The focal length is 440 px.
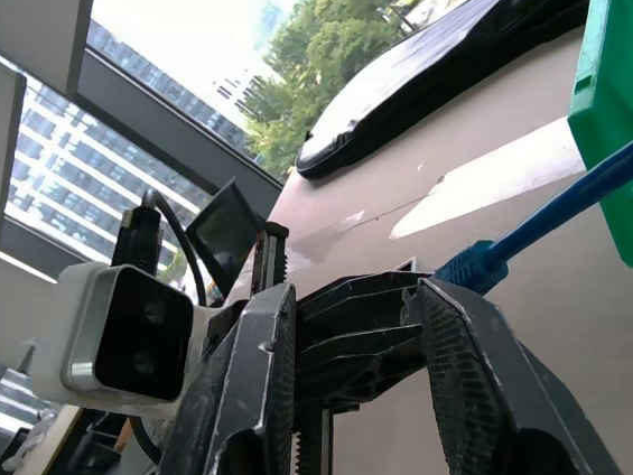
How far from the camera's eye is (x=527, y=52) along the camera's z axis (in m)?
0.403

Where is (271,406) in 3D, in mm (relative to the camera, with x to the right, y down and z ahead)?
(-6, 24, 63)

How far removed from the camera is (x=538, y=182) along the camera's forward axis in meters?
0.283

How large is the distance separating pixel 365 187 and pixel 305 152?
216 millimetres

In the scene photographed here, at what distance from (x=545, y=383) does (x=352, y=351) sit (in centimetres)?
5.6

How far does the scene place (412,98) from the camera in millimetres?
500

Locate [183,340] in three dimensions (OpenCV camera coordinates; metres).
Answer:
(-0.053, 0.041, 0.174)

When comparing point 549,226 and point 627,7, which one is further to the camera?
point 627,7

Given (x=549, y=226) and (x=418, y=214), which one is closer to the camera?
(x=549, y=226)

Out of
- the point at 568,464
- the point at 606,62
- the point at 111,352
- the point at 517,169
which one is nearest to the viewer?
the point at 568,464

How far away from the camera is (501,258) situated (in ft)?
0.324

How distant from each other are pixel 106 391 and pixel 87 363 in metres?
0.012

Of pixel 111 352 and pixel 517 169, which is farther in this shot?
pixel 517 169

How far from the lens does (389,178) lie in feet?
1.535

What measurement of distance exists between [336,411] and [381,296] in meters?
0.082

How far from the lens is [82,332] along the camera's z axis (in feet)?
0.470

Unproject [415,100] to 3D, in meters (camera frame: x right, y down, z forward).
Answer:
(0.110, -0.153, 0.499)

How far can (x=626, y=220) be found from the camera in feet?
0.567

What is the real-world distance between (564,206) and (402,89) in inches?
17.74

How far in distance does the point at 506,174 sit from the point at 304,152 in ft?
1.382

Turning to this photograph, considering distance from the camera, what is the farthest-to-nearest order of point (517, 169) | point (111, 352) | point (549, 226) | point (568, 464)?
point (517, 169) > point (111, 352) > point (549, 226) > point (568, 464)

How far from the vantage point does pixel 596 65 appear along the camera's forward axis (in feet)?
0.573

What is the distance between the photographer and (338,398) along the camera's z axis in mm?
129
